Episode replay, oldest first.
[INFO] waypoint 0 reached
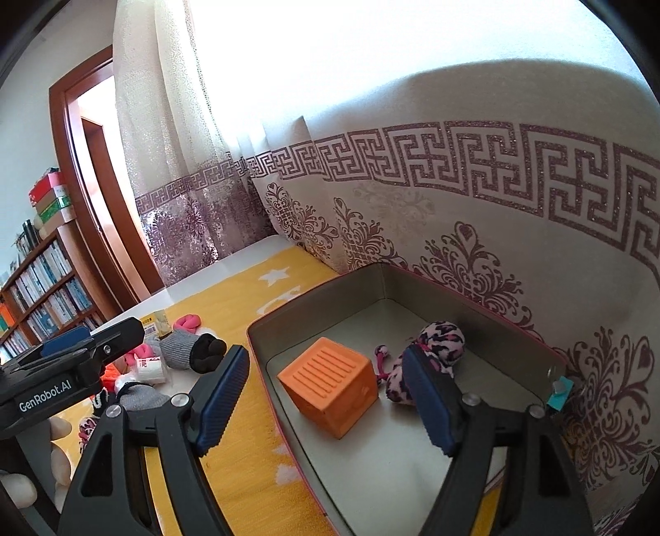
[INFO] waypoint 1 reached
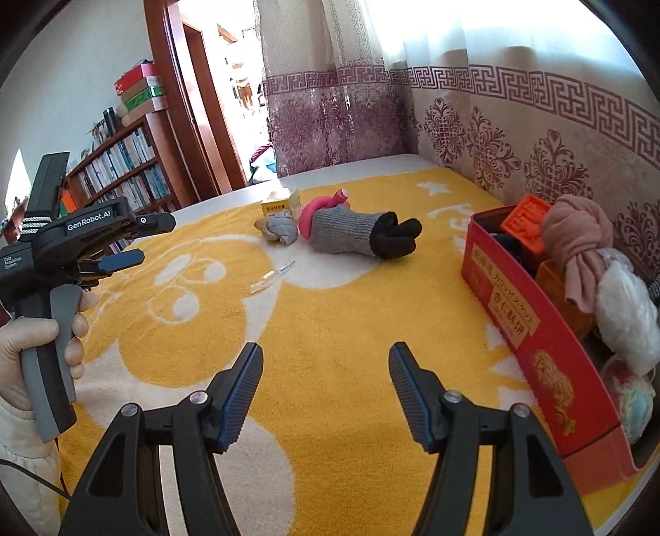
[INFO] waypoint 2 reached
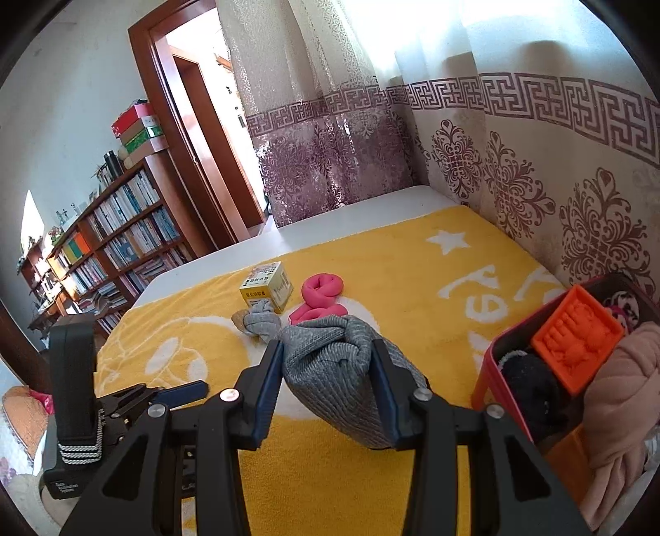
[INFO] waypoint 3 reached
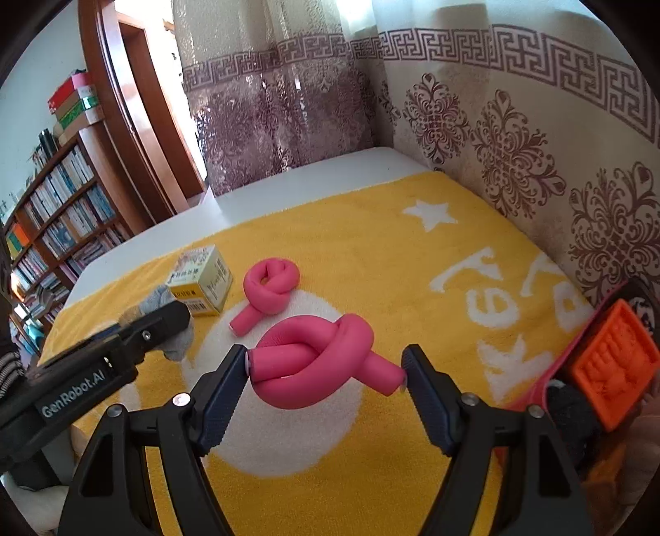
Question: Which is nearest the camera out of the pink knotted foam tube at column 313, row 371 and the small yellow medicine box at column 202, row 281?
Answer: Looks like the pink knotted foam tube.

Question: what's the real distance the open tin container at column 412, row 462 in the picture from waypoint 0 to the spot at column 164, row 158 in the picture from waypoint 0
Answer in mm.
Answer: About 785 mm, straight-line.

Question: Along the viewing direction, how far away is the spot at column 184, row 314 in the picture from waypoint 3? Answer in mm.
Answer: Roughly 138 mm.

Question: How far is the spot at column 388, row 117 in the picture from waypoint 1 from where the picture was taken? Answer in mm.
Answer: Depth: 522 mm.

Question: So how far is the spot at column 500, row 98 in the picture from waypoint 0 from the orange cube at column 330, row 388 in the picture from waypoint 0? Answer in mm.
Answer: Straight line: 210 mm.

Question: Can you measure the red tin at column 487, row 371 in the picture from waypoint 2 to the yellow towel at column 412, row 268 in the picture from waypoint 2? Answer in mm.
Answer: Close to 192 mm.

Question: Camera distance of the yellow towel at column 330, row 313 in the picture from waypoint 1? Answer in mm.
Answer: It's about 217 mm away.

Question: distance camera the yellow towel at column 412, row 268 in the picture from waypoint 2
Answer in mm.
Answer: It's roughly 296 mm from the lens.

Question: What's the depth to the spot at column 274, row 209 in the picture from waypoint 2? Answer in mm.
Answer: Approximately 559 mm.

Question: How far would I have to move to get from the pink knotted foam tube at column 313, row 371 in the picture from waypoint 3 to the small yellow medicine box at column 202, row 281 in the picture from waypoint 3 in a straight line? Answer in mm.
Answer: It comes to 147 mm.

